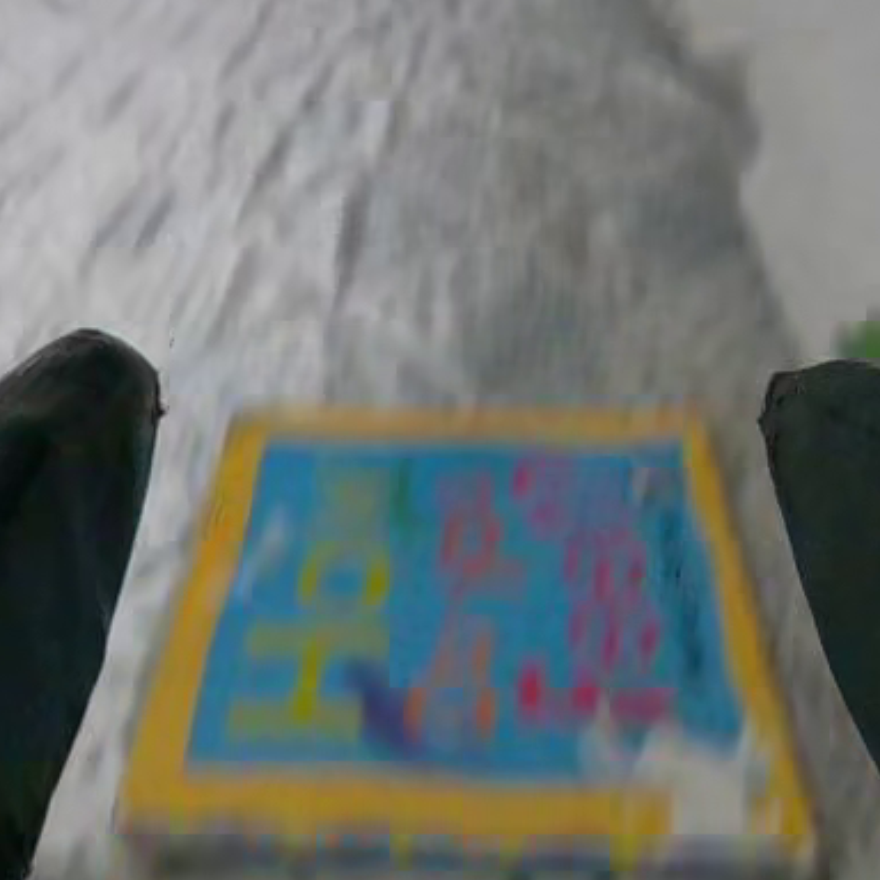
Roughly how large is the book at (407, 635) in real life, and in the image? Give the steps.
True span ≈ 19.2 cm
Opposite edges: (169, 629), (762, 646)
Apparent span = √((762 − 169)² + (646 − 629)²) = 593 px
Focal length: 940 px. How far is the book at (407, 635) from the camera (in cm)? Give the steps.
Distance from the camera = focal length × true span / apparent span = 940 × 19.2 / 593 = 30.4 cm
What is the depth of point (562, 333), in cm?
42.9
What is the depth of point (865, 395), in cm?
8.7
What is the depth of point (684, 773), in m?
0.263
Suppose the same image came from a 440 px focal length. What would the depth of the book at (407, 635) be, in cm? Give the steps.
Distance from the camera = focal length × true span / apparent span = 440 × 19.2 / 593 = 14.2 cm
